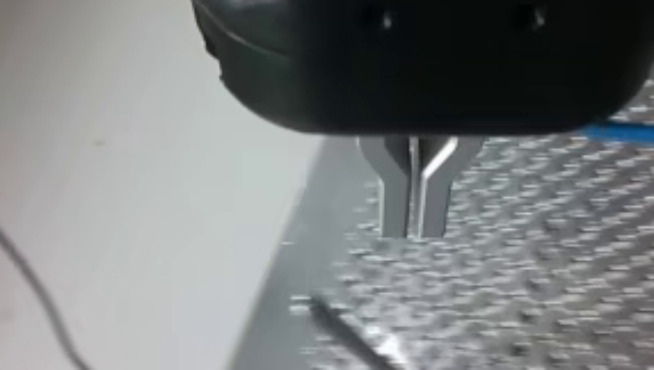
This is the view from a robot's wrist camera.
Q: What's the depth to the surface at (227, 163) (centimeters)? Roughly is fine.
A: 52cm
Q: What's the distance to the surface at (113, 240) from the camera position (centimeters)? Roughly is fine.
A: 53cm
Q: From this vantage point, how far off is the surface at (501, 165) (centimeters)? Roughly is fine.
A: 45cm
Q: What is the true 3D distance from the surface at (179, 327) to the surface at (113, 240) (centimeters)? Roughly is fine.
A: 10cm
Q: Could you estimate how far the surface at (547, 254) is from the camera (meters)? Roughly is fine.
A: 0.41m
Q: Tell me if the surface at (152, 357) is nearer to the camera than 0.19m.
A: No
